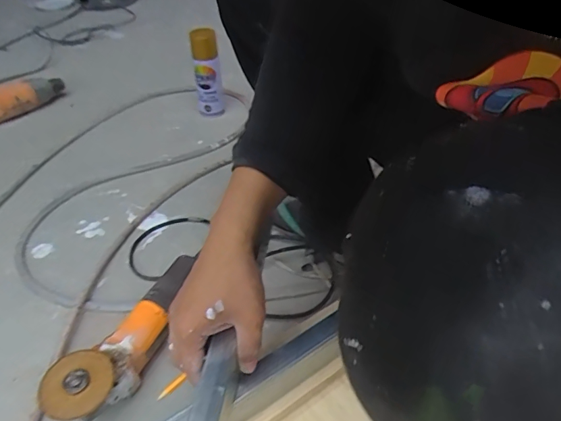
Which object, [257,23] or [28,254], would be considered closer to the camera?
[257,23]

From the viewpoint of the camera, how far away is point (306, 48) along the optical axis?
0.456 metres

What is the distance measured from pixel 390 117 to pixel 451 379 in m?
0.386

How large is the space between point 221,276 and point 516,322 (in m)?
0.308

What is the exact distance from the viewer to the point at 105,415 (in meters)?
0.595

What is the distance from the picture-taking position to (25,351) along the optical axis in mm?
655

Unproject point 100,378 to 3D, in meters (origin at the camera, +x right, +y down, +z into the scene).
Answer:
(-0.215, 0.199, 0.539)

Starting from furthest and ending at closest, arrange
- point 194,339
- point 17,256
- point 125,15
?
point 125,15 → point 17,256 → point 194,339

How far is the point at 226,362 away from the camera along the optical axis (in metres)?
0.403

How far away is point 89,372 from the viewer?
543 mm

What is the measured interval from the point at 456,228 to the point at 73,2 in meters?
1.780

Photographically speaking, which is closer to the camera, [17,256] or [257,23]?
[257,23]

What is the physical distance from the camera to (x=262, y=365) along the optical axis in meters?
0.450

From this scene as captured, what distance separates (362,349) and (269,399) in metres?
0.352

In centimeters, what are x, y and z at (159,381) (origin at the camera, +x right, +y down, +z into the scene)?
(-16.9, 23.9, 63.3)

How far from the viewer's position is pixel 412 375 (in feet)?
0.447

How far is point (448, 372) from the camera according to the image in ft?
0.422

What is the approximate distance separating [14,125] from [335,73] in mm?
983

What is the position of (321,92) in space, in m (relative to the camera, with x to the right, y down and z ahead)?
(0.043, -0.122, 0.469)

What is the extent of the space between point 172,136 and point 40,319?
73.6cm

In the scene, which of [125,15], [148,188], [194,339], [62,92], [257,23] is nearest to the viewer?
[194,339]

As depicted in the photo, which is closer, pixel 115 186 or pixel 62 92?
pixel 115 186

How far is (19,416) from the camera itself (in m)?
0.602
